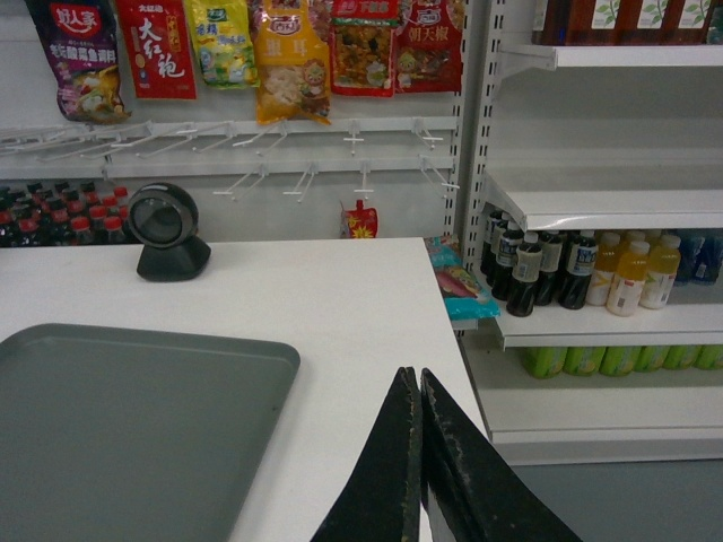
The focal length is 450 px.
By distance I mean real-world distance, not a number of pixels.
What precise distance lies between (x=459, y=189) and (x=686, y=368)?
2.701 ft

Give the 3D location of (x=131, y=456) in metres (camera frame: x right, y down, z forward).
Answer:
(-0.202, 0.151, 0.377)

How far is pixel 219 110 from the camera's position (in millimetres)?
1055

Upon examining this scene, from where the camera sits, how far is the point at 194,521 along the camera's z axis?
32.8cm

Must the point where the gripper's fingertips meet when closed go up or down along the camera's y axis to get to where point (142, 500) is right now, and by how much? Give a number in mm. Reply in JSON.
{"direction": "down", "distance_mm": 148}

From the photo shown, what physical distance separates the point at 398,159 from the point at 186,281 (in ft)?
2.19

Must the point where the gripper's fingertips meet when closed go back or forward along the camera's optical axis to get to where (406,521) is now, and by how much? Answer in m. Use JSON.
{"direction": "back", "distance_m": 0.039}

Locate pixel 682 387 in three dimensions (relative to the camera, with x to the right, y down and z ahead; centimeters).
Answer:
(84.1, 29.7, 121.2)

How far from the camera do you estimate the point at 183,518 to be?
0.33 m

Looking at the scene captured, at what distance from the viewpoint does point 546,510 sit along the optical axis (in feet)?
0.21

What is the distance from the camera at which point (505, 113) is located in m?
1.10

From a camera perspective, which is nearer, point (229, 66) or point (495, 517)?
point (495, 517)

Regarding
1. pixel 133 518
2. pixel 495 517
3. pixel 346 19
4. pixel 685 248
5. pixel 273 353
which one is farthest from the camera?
pixel 685 248

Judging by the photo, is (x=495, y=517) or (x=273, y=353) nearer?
(x=495, y=517)

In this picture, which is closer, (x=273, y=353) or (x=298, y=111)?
(x=273, y=353)

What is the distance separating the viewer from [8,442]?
39.4 centimetres

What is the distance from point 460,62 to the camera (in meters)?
0.99

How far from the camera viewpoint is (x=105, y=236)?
3.062 feet

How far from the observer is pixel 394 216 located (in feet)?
3.98

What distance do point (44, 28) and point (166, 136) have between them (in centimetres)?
29.2

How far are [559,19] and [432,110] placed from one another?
1.058 ft

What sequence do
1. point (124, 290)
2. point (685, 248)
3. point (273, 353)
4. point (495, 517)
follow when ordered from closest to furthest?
1. point (495, 517)
2. point (273, 353)
3. point (124, 290)
4. point (685, 248)

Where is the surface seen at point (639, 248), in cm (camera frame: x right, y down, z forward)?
(60.4, -6.6, 101.2)

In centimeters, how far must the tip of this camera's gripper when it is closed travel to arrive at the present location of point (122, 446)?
38.3

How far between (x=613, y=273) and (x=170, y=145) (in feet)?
3.60

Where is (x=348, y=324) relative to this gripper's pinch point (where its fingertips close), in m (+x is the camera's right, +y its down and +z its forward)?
(-0.036, 0.033, 0.447)

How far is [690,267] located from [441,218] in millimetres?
661
